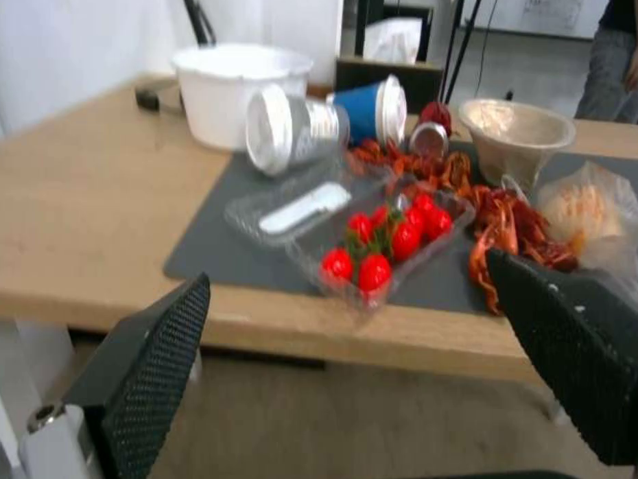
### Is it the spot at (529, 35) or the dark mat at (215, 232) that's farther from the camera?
The spot at (529, 35) is farther.

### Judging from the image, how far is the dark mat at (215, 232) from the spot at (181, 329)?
My estimate is 25.3 cm.

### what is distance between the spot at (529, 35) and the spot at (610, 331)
295.7 cm or so.

